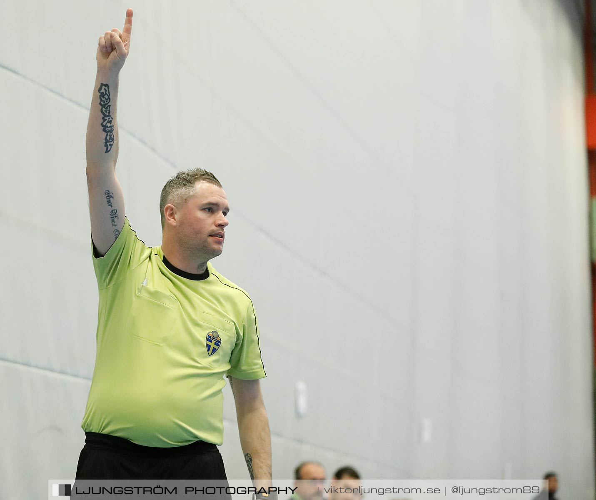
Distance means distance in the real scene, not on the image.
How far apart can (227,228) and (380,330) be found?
204 inches

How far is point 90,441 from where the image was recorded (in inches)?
153

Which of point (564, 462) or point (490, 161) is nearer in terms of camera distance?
point (490, 161)

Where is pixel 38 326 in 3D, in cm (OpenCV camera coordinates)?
(-96, 29, 565)

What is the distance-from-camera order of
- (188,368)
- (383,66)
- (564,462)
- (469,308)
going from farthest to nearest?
(564,462) → (469,308) → (383,66) → (188,368)

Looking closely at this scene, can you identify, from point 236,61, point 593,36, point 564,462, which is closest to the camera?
point 236,61

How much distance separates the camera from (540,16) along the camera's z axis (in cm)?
2623

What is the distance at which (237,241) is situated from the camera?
28.4ft

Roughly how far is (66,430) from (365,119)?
24.1 ft

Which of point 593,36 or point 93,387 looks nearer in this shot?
point 93,387

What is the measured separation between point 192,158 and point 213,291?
3640 mm

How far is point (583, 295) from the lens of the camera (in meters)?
30.7

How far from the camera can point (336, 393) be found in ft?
37.9

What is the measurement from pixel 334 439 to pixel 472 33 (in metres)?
8.66

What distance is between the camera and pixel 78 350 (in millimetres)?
6047

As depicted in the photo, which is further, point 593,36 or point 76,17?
point 593,36

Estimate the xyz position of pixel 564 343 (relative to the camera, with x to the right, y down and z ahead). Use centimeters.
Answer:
(490, 173, 2791)

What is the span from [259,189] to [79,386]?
3.46 metres

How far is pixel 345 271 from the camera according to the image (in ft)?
39.5

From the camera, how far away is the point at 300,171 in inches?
415

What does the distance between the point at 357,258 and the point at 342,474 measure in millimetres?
2941

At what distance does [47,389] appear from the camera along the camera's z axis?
5.70m

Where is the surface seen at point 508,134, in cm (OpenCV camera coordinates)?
(310, -169, 2230)
